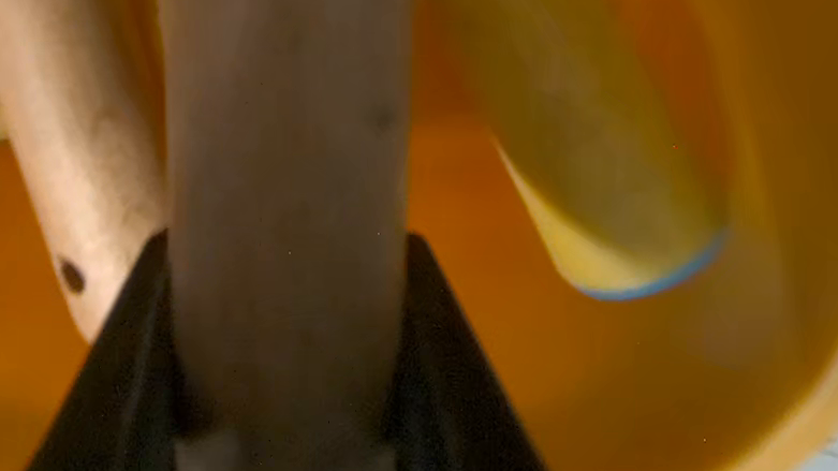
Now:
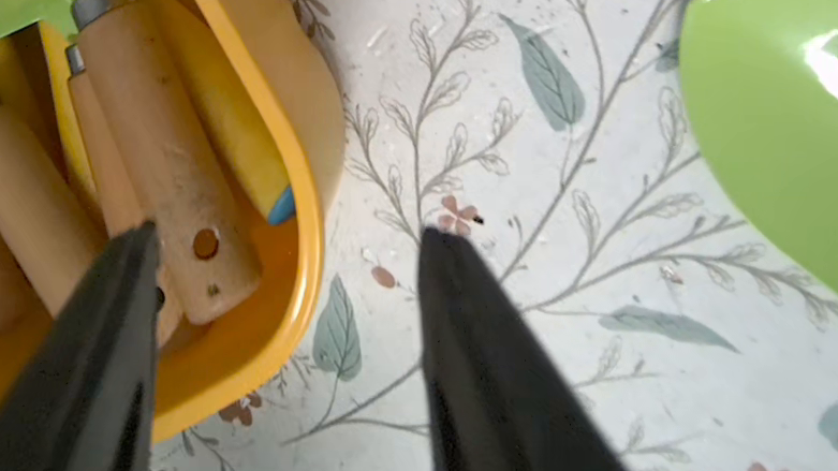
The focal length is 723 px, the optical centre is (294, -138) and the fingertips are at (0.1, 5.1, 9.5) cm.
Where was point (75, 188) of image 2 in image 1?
[153, 64]
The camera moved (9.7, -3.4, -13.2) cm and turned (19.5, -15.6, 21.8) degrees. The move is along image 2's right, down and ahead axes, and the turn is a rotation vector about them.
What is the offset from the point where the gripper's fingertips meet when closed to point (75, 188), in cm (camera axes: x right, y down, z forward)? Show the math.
In image 1: (153, 64)
Lens distortion: small
With the camera's turn undone = (153, 64) rotated by (-19.5, 15.6, -21.8) degrees = (495, 372)
Disparity in x = 495 − 75 = 420 px
Pixels from centre = 495 − 294 = 201 px
Depth = (focal length × move right − pixels from centre × move ahead) ÷ disparity = (723 × 9.7 − 201 × (-13.2)) ÷ 420 = (7013.1 − (-2653.2)) ÷ 420 = 9666.3 ÷ 420 = 23.0 cm
Right of the camera ≈ -7.0 cm
Down from the camera ≈ 9.7 cm
Offset = (right, down, depth) − fingertips = (-7.0, 9.7, 23.0) − (0.1, 5.1, 9.5) = (-7.1, 4.6, 13.5) cm
Between the fingers? no
